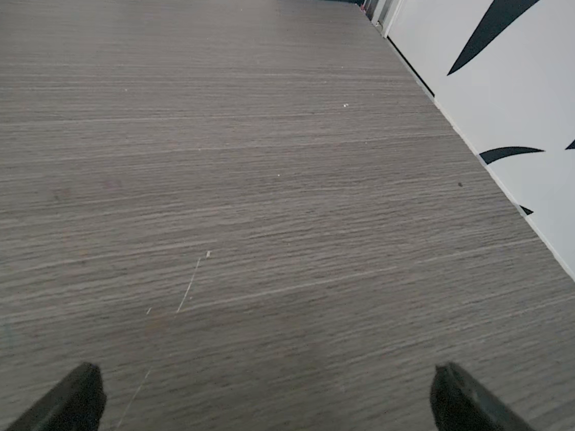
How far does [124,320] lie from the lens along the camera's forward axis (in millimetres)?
156

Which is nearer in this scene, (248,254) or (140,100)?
(248,254)

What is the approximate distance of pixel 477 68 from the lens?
0.35 m

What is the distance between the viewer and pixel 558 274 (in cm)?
23.7

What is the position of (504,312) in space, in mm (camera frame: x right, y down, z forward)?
(124, 51, 211)

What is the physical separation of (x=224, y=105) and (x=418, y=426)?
218 millimetres

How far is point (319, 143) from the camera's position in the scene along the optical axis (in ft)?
0.84

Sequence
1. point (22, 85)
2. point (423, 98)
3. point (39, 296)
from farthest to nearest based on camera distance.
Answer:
point (423, 98) > point (22, 85) > point (39, 296)

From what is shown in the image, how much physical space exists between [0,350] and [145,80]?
18.6 cm

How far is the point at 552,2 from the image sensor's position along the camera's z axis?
281mm

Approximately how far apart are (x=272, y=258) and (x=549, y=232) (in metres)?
0.26

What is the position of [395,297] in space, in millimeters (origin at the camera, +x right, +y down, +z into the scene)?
(59, 42, 197)

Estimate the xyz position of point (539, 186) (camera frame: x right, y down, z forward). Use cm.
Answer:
(22.0, -2.5, 31.3)

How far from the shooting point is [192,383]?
15.0 cm

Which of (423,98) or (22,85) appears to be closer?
(22,85)

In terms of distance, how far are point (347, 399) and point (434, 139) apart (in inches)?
8.26

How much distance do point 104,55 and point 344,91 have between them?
201mm

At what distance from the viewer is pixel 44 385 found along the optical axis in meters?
0.14

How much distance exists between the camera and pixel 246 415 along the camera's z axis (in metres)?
0.15

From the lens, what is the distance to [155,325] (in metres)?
0.16

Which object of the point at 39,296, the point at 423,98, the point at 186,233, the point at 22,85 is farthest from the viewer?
the point at 423,98

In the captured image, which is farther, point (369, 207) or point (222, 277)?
point (369, 207)

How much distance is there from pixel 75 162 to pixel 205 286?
10.7 centimetres
